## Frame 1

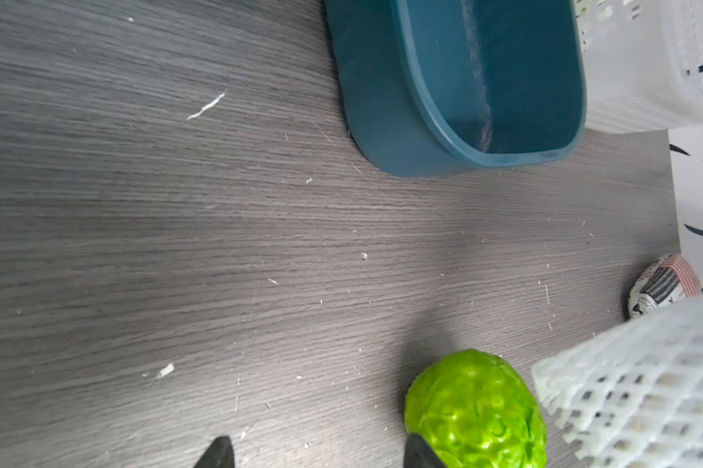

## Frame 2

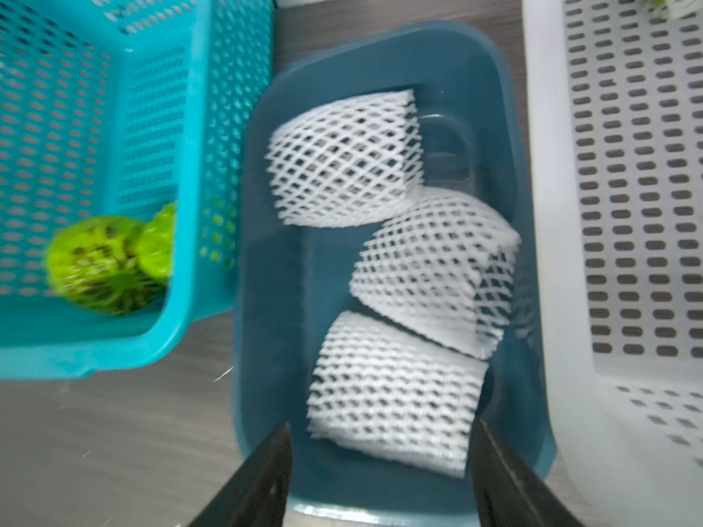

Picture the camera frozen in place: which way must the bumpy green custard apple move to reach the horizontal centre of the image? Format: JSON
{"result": "right"}
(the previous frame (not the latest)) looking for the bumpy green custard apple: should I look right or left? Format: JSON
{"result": "right"}
